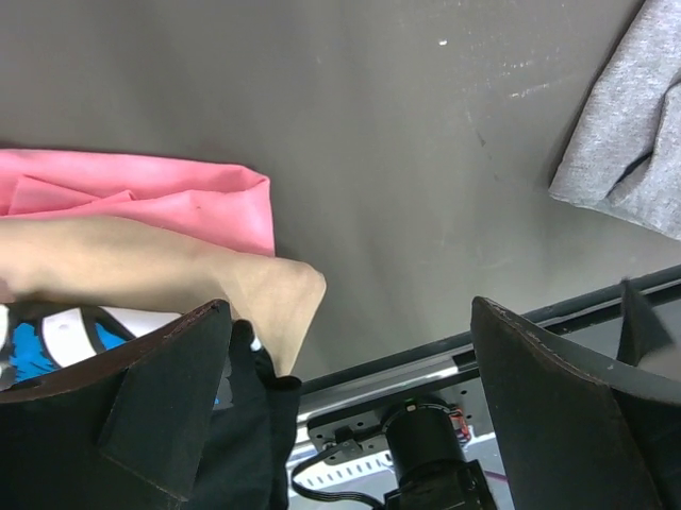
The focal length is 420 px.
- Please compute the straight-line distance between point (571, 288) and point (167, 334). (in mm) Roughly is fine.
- about 331 millimetres
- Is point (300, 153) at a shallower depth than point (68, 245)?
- no
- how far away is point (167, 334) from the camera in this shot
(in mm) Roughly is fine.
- about 107 millimetres
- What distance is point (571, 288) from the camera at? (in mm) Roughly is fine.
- about 342 millimetres
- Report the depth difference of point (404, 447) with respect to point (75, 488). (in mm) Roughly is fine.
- about 281 millimetres
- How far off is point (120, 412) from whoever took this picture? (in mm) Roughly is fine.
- about 80 millimetres
